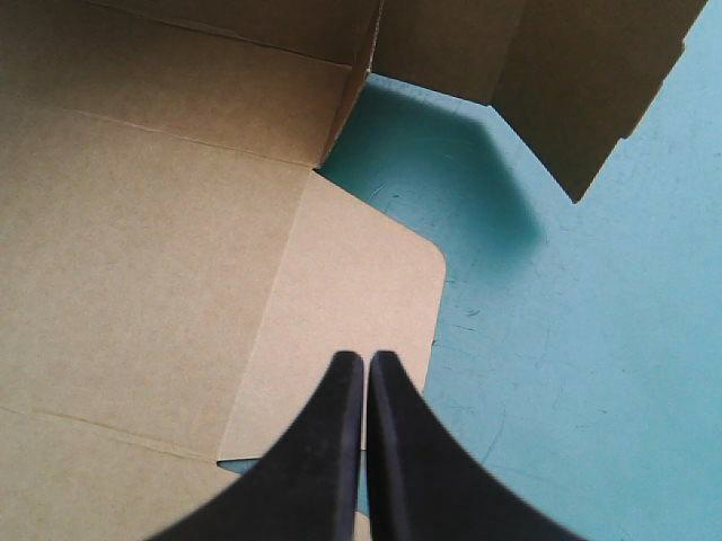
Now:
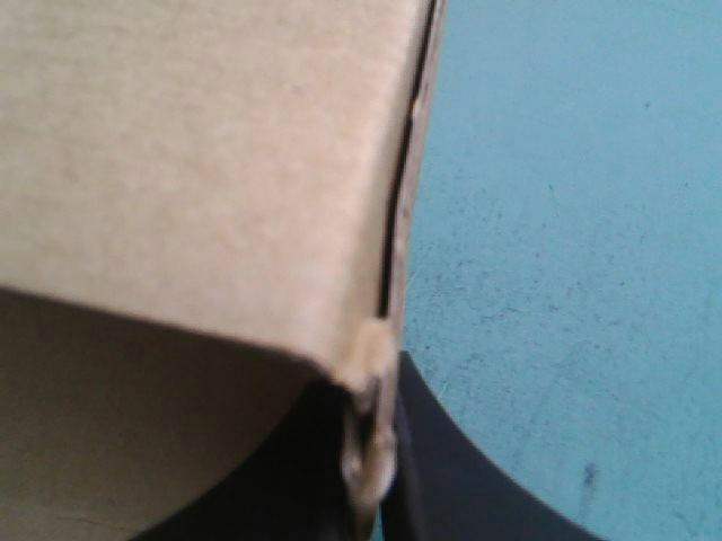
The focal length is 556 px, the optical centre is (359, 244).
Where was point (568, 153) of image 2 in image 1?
out of view
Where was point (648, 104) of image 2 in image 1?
out of view
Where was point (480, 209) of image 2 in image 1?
out of view
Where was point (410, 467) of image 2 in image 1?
on the gripper
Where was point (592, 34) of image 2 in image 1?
out of view
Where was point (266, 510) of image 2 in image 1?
on the gripper
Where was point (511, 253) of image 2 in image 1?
out of view
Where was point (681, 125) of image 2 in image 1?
out of view
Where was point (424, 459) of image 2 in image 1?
on the gripper
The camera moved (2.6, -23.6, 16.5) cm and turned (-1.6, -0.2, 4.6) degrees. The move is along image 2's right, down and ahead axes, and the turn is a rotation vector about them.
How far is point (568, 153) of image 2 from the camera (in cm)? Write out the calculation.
Match in image 1: out of view, so can't triangulate
Depth by eye ≈ 31.9 cm
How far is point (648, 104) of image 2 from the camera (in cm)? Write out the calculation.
Match in image 1: out of view, so can't triangulate
Depth by eye ≈ 33.6 cm
